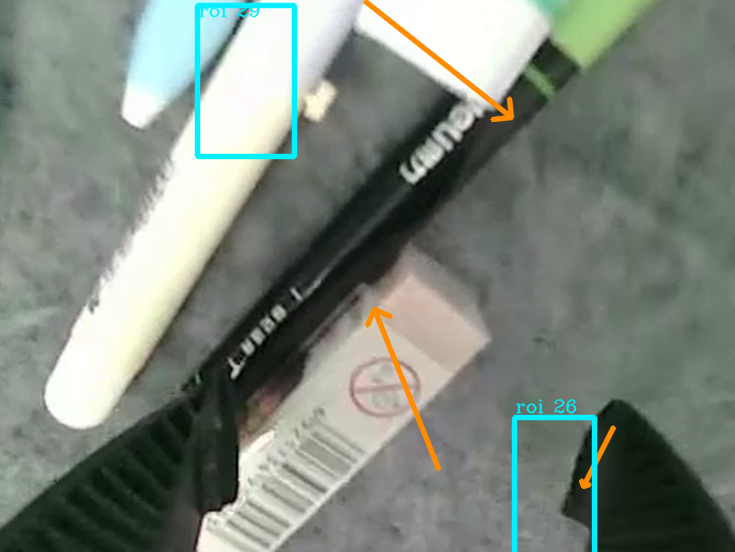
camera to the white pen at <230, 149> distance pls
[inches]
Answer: 4.2 inches.
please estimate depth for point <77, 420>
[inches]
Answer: 4.9 inches.
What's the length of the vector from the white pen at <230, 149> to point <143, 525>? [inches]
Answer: 1.9 inches.
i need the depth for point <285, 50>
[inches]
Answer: 4.1 inches.
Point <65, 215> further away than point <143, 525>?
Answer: Yes.
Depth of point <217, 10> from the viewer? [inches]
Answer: 4.0 inches.
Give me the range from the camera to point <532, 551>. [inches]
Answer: 5.9 inches.
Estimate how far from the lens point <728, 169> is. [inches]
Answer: 4.8 inches.
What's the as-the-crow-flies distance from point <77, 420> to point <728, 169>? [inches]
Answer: 4.0 inches.
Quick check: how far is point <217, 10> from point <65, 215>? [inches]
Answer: 1.6 inches.
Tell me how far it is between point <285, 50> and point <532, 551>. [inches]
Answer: 3.9 inches.
